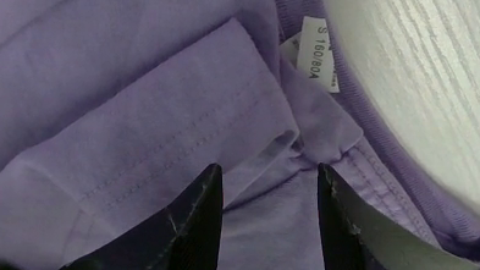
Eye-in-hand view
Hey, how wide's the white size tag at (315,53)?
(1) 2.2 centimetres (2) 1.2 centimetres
(2) 1.2 centimetres
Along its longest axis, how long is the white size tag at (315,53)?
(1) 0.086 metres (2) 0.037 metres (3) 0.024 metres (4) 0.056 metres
(3) 0.024 metres
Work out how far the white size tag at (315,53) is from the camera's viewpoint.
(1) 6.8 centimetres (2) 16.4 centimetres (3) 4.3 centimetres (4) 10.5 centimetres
(2) 16.4 centimetres
